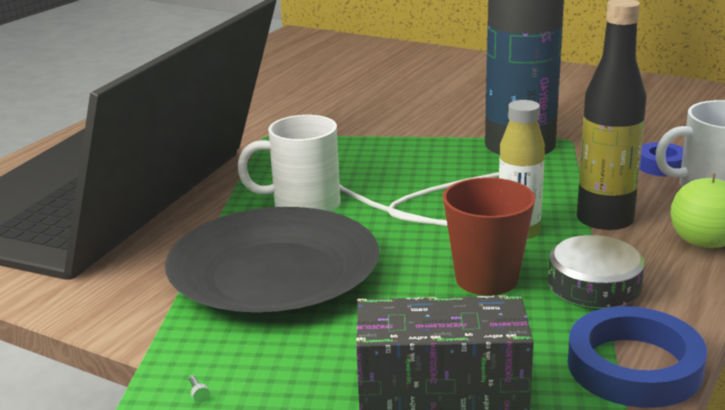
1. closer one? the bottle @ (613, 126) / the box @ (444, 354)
The box.
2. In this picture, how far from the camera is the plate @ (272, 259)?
Approx. 38.4 inches.
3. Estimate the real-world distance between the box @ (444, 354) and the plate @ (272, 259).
Approx. 11.9 inches.
